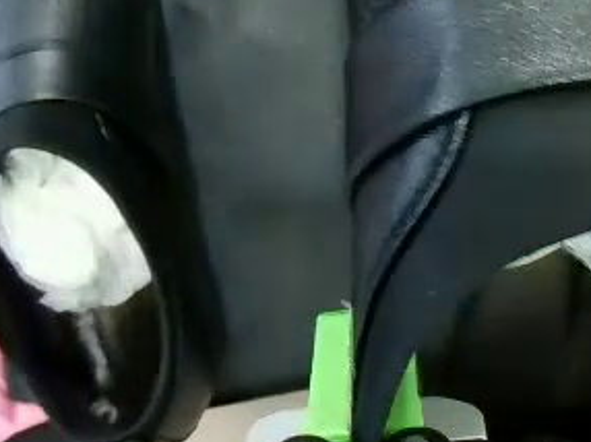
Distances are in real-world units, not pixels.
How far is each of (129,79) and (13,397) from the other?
30.18 inches

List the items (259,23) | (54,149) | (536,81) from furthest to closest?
(259,23)
(54,149)
(536,81)

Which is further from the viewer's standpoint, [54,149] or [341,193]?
[341,193]

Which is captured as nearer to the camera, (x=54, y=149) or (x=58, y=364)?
(x=54, y=149)

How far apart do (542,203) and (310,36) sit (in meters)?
0.227

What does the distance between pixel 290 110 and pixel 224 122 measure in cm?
2.8

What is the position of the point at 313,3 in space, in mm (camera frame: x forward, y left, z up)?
(296, -6, 88)

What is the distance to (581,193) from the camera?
0.084 meters

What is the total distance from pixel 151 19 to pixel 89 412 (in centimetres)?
15.1

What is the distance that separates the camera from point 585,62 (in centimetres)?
8.3

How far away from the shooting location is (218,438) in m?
0.386

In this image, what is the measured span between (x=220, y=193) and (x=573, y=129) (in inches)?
9.40

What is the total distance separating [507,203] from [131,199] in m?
0.165

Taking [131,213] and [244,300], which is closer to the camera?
[131,213]

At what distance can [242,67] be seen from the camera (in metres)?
0.304

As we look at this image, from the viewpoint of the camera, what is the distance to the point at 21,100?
22.2cm

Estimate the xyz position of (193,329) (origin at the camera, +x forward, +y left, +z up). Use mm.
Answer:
(262, 36, -39)

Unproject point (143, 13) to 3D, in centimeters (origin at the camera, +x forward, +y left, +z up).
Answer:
(27.5, 5.9, 7.8)

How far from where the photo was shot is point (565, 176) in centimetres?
8.4

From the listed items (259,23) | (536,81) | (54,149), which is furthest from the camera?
(259,23)

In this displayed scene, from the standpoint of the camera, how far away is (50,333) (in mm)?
274

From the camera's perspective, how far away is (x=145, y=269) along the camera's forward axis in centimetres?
28.3

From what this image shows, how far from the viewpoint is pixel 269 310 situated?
1.039 ft
